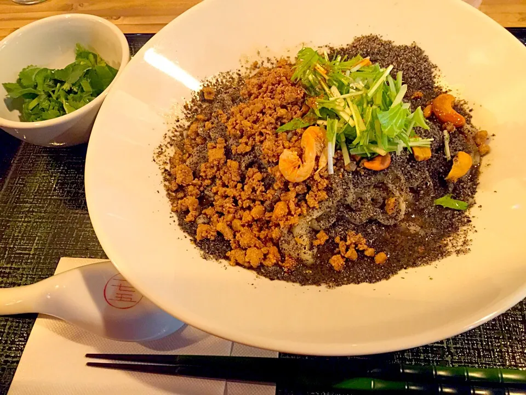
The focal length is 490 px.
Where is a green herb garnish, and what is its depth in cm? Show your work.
Location: (359, 105)
Opposite edges: (297, 57), (427, 146)
Apparent size = sqrt((427 - 297)**2 + (146 - 57)**2) = 158 px
Actual size ~ 9.7 cm
Distance from the camera = focal length * actual size / apparent size = 490 * 9.7 / 158 = 30.1 cm
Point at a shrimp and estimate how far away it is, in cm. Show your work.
Location: (295, 162)
Opposite edges: (287, 180), (316, 127)
Apparent size = sqrt((316 - 287)**2 + (180 - 127)**2) = 60 px
Actual size ~ 3.6 cm
Distance from the camera = focal length * actual size / apparent size = 490 * 3.6 / 60 = 29.4 cm
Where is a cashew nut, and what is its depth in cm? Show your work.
Location: (447, 110)
Opposite edges: (436, 97), (461, 125)
Apparent size = sqrt((461 - 436)**2 + (125 - 97)**2) = 38 px
Actual size ~ 2.5 cm
Distance from the camera = focal length * actual size / apparent size = 490 * 2.5 / 38 = 32.2 cm
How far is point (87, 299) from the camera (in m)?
0.296
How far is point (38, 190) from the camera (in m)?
0.366
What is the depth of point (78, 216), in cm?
35.1
